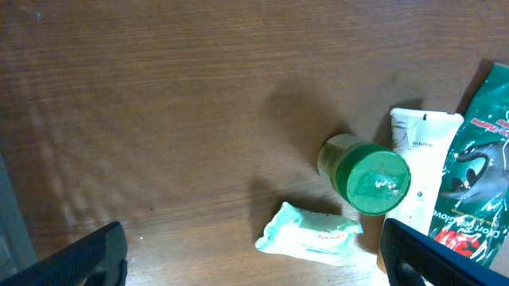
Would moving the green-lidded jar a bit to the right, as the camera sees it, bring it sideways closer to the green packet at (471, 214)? yes
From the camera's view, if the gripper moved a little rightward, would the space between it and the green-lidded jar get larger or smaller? smaller
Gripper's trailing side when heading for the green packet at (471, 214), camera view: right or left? left
